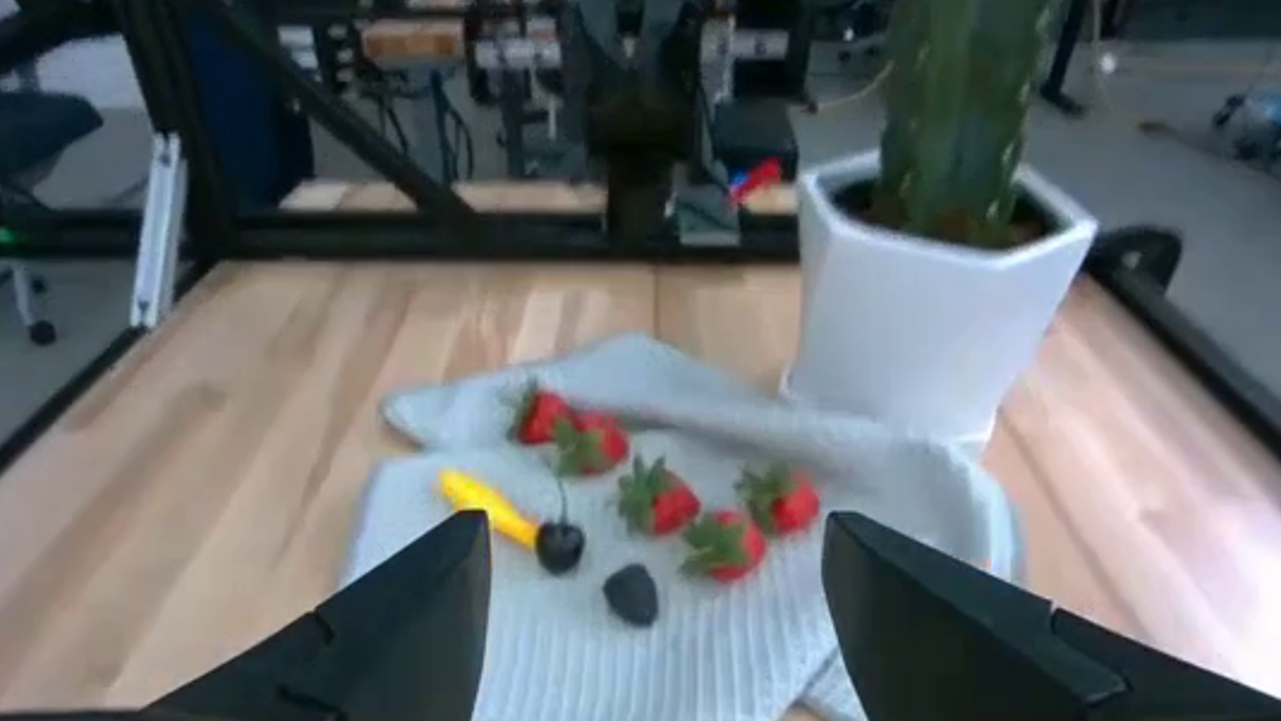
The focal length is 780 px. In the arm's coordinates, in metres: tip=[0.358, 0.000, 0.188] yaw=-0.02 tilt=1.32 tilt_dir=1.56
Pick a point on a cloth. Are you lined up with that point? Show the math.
Cloth: at (611, 698)
Going straight down, the gripper lands: below the image
Offset right in the image ≈ -0.010 m
Offset up in the image ≈ 0.114 m
Image right, in the arm's axes = (cos(yaw), sin(yaw)) = (cos(-0.02), sin(-0.02)) = (1.000, -0.020)
Image up, in the arm's axes = (-sin(yaw), cos(yaw)) = (0.020, 1.000)
Move = offset right × image right + offset up × image up = -0.010 × (1.000, -0.020) + 0.114 × (0.020, 1.000) = (-0.008, 0.114) m
Target = tip + move = (0.358, 0.000) + (-0.008, 0.114) = (0.350, 0.114) m
Length of the move = √((-0.008)² + 0.114²) = 0.114 m
Lined up (within 0.02 m)? 0.114 ≥ 0.02, so no
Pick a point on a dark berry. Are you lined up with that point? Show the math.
Dark berry: at (633, 585)
Going straight down, the gripper lands: below the image
Offset right in the image ≈ 0.000 m
Offset up in the image ≈ 0.163 m
Image right, in the arm's axes = (cos(yaw), sin(yaw)) = (cos(-0.02), sin(-0.02)) = (1.000, -0.020)
Image up, in the arm's axes = (-sin(yaw), cos(yaw)) = (0.020, 1.000)
Move = offset right × image right + offset up × image up = 0.000 × (1.000, -0.020) + 0.163 × (0.020, 1.000) = (0.003, 0.163) m
Target = tip + move = (0.358, 0.000) + (0.003, 0.163) = (0.361, 0.163) m
Length of the move = √(0.003² + 0.163²) = 0.163 m
Lined up (within 0.02 m)? 0.163 ≥ 0.02, so no
